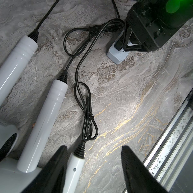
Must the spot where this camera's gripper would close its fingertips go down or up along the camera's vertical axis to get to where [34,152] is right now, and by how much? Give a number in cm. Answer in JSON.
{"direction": "down", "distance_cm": 4.9}

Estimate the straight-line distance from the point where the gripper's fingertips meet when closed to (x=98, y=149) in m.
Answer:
0.18

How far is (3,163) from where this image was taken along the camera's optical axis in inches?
7.29

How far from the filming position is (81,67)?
0.873 feet

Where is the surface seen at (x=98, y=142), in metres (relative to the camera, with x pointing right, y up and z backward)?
(0.005, -0.100, -0.260)

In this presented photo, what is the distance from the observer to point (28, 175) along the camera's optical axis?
0.19m

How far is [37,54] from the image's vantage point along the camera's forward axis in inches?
9.85

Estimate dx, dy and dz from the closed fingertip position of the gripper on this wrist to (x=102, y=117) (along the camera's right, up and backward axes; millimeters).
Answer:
(14, -1, -168)

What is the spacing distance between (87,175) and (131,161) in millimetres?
218

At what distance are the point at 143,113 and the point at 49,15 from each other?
1.098 feet

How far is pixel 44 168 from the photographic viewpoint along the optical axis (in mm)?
71

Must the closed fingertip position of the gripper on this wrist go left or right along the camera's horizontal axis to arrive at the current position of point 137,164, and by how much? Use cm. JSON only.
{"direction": "right", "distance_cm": 2.8}

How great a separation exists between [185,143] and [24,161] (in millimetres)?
378

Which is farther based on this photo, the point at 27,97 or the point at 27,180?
the point at 27,97

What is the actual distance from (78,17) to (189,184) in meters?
0.49

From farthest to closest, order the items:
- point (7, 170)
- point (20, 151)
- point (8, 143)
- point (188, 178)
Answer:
1. point (188, 178)
2. point (20, 151)
3. point (8, 143)
4. point (7, 170)

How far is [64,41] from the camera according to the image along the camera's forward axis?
0.23 m

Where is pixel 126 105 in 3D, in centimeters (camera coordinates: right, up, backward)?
(7.5, -2.1, -27.8)

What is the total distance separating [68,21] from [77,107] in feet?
0.67

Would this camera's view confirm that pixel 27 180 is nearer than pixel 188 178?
Yes

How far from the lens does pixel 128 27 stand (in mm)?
186

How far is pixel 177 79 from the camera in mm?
311

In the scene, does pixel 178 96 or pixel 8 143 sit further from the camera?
pixel 178 96

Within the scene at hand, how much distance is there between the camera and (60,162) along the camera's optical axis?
0.08 m

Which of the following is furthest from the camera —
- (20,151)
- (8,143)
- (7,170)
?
(20,151)

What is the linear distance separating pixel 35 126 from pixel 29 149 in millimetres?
38

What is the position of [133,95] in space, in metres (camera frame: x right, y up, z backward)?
(0.095, 0.003, -0.284)
